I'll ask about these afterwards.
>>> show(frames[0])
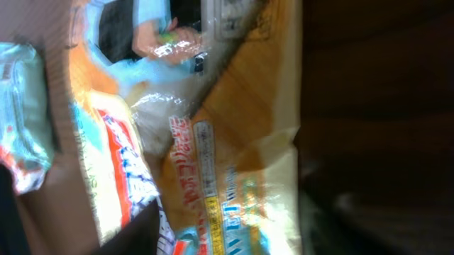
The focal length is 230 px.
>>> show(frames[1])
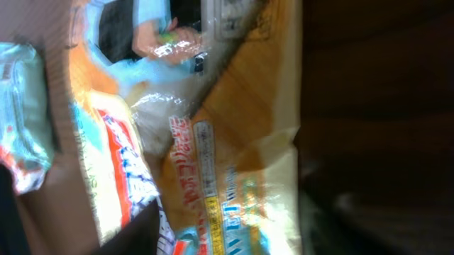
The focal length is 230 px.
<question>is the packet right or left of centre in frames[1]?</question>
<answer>left</answer>
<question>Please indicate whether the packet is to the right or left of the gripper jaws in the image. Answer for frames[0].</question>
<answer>left</answer>
